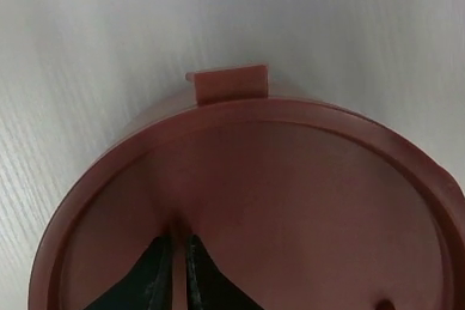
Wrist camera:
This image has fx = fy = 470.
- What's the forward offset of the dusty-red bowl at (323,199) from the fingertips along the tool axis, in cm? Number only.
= 0.6
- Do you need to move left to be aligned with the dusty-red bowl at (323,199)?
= no
